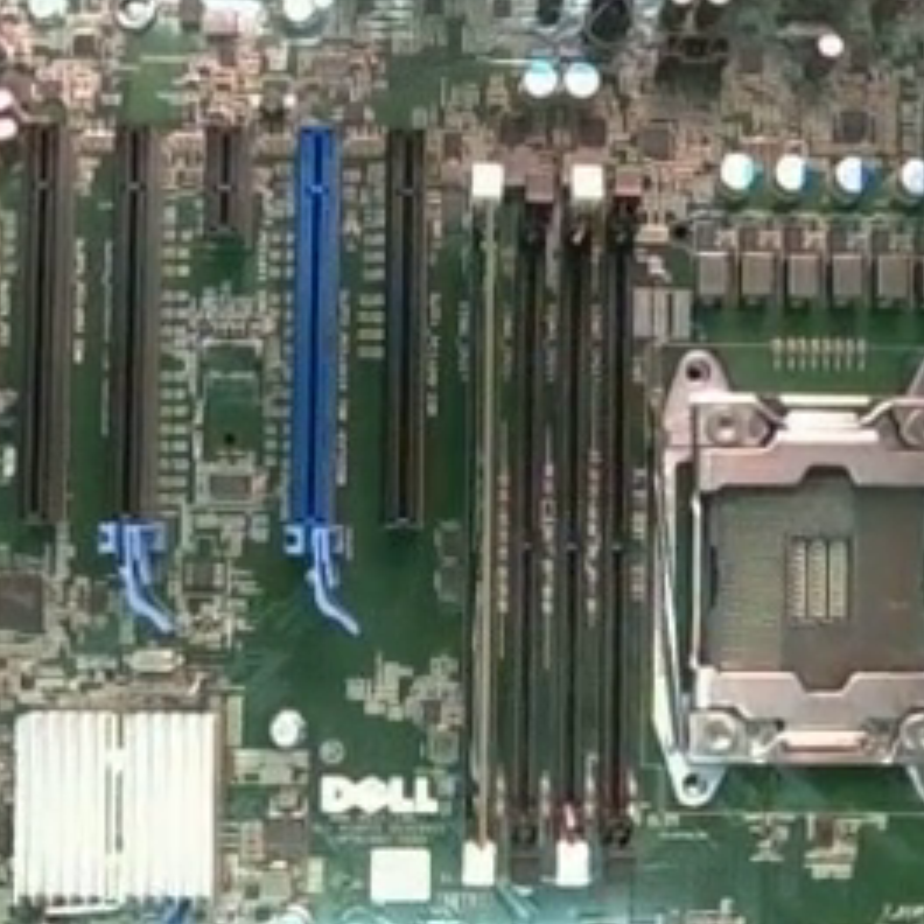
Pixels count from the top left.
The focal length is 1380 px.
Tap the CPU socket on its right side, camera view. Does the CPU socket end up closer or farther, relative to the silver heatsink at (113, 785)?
closer

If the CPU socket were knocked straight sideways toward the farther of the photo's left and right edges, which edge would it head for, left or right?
left

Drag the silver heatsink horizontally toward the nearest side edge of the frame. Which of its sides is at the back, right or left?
right

